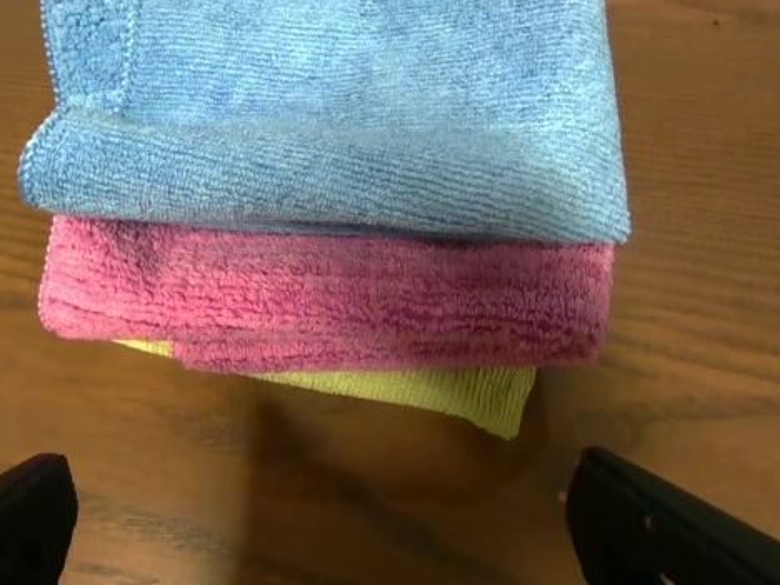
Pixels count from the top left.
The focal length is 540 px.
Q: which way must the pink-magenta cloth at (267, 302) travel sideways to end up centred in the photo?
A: right
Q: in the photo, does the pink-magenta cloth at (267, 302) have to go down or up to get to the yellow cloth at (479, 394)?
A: down
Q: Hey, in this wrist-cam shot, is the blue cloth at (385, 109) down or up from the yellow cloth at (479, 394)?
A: up
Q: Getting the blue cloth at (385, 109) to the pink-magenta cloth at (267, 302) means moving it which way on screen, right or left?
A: left
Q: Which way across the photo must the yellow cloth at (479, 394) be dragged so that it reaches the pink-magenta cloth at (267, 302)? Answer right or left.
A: left
